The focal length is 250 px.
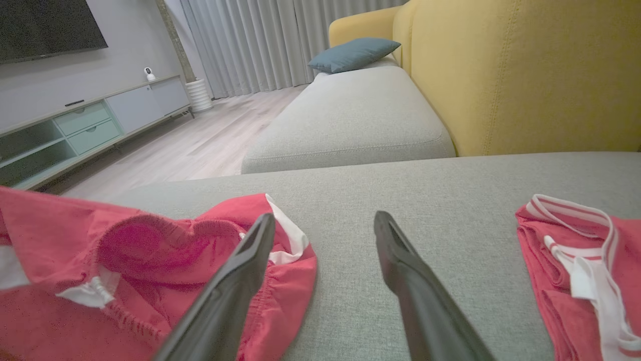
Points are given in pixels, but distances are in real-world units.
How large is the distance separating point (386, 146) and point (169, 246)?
493 millimetres

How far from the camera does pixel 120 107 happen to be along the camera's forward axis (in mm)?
2097

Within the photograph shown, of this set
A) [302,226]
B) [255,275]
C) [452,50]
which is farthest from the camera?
[452,50]

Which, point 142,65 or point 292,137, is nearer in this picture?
point 292,137

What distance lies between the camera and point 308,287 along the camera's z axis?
21.5cm

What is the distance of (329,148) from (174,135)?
2.43 m

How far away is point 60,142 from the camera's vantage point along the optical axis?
169.7 centimetres

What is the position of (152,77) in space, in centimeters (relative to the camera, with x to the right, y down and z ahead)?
(-188.1, -138.0, 269.5)

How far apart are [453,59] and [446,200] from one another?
0.49 metres

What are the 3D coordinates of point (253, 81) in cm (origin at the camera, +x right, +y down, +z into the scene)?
(-100.9, -179.3, 368.3)

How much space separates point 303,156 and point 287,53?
3403 mm

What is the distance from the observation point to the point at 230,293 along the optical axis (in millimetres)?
72

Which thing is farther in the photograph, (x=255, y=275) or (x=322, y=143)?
(x=322, y=143)

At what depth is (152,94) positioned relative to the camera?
2407mm

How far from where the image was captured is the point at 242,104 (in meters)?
3.20

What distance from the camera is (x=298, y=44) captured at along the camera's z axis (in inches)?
130.41

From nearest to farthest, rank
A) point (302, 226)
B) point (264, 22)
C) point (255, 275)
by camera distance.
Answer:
point (255, 275) < point (302, 226) < point (264, 22)

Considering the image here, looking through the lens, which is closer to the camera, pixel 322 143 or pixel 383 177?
pixel 383 177

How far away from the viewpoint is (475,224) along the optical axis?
0.25 metres

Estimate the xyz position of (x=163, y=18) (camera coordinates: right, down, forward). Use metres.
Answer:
(-1.840, -2.130, 2.774)

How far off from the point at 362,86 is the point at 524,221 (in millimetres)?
910

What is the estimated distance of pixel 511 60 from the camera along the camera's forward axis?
1.307 ft

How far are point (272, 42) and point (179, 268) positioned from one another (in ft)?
12.71
